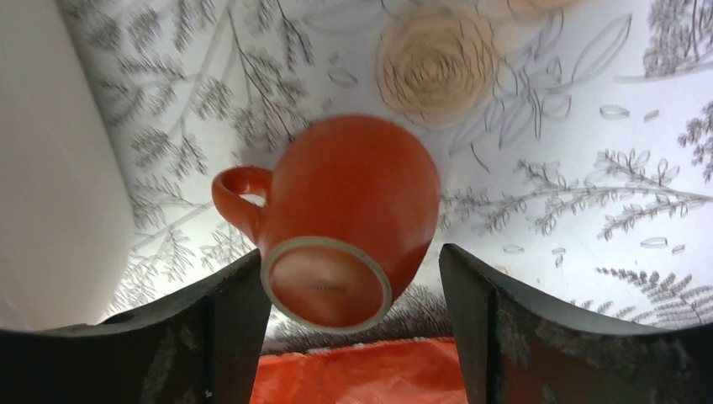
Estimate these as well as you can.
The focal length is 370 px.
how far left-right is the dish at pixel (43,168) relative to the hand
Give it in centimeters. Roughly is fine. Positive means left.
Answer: 10
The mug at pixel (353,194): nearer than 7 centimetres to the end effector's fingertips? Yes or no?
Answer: Yes
